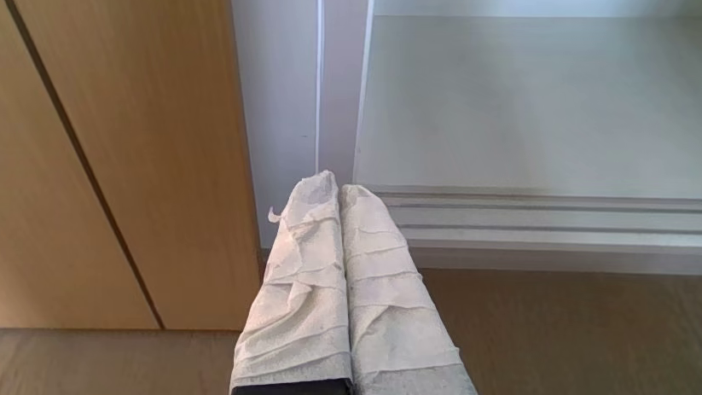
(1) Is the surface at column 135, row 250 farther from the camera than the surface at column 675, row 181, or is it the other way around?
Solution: surface at column 675, row 181
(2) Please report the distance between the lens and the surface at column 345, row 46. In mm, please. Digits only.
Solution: 588
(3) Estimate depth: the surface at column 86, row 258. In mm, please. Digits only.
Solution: 658
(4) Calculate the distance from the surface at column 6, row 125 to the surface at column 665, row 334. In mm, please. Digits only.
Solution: 941
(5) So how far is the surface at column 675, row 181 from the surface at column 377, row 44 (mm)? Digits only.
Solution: 591
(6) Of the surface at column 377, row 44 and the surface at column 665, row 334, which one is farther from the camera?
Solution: surface at column 377, row 44
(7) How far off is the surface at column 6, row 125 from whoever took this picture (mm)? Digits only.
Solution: 486
